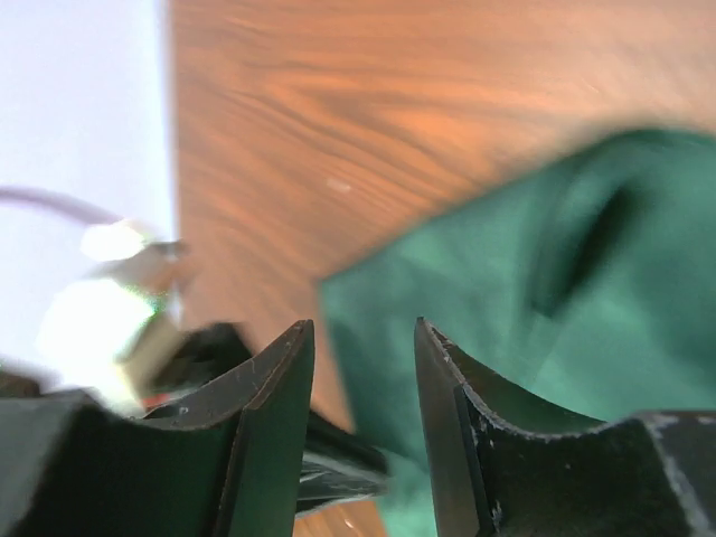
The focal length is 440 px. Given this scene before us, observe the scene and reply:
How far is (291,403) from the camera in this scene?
0.101 m

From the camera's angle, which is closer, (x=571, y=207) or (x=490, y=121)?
(x=571, y=207)

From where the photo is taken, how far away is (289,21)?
12.14 inches

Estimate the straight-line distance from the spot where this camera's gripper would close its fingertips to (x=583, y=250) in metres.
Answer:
0.087

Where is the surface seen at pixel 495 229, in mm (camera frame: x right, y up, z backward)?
(56, 20, -191)

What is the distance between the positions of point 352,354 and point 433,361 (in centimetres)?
18.4

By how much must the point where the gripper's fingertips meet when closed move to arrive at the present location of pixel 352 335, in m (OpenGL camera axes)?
(-0.008, -0.020, -0.135)

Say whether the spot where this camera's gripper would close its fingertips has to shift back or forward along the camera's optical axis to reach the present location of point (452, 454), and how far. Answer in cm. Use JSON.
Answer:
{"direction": "back", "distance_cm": 6.8}

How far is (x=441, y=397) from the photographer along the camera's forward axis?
0.092m

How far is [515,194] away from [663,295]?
67 millimetres

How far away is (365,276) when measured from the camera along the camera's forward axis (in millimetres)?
272

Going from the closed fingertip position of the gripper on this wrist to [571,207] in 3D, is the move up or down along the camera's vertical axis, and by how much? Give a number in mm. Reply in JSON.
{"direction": "up", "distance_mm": 43}

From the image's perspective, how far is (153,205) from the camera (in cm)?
62.5

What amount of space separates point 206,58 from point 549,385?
0.446m

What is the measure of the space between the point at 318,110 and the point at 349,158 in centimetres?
4.7

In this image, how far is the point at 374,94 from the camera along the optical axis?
24.9 centimetres

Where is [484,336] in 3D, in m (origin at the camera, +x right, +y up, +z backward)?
(0.056, -0.029, -0.210)

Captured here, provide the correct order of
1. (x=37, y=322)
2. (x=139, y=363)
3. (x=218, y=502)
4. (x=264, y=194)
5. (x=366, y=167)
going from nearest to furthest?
1. (x=218, y=502)
2. (x=139, y=363)
3. (x=366, y=167)
4. (x=264, y=194)
5. (x=37, y=322)

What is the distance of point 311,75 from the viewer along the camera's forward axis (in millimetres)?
298

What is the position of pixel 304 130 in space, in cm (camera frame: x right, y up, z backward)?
(-4.5, 10.4, -31.6)

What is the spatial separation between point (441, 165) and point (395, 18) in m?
0.082

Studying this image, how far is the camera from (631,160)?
0.143 meters

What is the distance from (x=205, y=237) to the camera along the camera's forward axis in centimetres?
55.4

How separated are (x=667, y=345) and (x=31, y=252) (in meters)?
0.683

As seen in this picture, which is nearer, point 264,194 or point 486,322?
point 486,322

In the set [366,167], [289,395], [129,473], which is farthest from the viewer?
[366,167]

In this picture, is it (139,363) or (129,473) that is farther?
(139,363)
